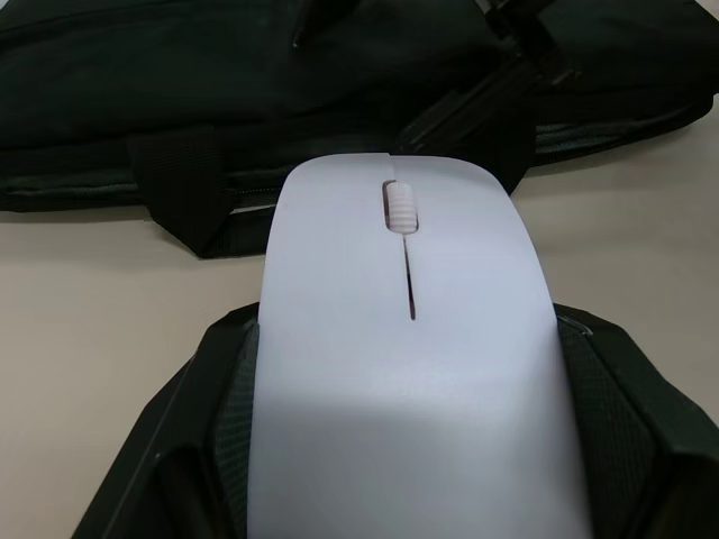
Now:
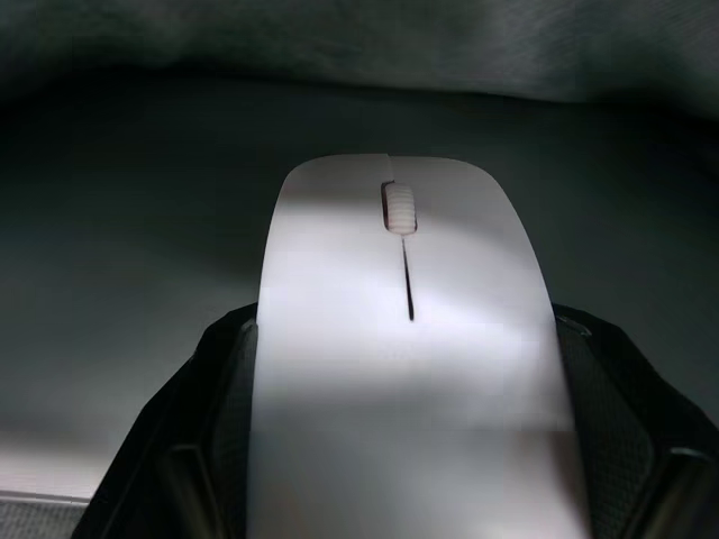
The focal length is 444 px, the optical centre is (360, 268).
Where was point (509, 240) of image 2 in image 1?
moved
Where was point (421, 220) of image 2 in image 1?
moved
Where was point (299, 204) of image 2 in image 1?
moved
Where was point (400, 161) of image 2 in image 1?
on the gripper
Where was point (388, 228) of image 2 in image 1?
moved
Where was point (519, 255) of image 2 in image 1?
moved
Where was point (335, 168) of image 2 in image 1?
on the gripper
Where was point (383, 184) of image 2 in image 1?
on the gripper
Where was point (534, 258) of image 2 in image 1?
on the gripper
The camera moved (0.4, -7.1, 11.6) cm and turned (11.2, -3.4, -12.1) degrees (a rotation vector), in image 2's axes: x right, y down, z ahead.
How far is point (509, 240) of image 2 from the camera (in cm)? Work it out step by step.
In image 1: it moved, so can't triangulate
Depth by eye ≈ 8.9 cm
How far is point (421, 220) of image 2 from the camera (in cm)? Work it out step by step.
In image 1: it moved, so can't triangulate
Depth by eye ≈ 8.9 cm
